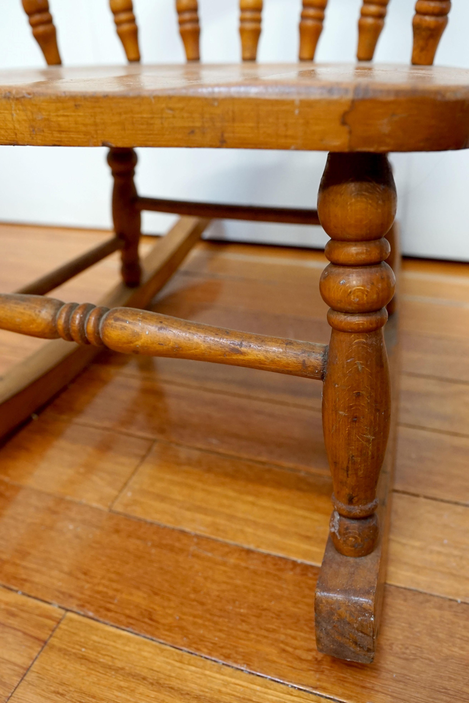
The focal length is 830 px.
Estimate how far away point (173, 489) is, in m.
0.581
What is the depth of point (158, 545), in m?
0.539
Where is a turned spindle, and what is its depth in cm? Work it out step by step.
Pixel: (357, 339)
Opposite edges: (354, 555), (357, 153)
Apparent size = √((357 − 354)² + (555 − 153)²) = 402 px
Physical size ≈ 21.0 cm
Distance from the camera = focal length × physical size ÷ apparent size = 830 × 21.0 ÷ 402 = 43.4 cm
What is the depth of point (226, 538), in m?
0.542
